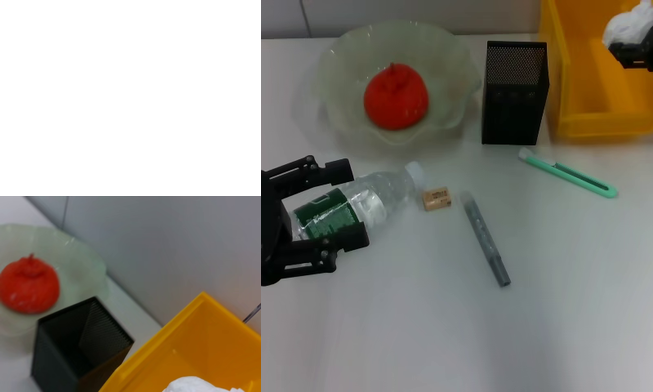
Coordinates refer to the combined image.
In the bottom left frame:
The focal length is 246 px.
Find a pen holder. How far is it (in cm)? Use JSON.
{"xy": [61, 359], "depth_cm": 22.0}
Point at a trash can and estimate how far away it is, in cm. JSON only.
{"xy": [195, 339], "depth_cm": 38.2}
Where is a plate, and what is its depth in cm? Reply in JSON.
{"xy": [77, 261], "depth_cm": 43.1}
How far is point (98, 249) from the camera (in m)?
0.498
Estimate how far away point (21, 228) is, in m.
0.407
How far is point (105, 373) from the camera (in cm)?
24.6
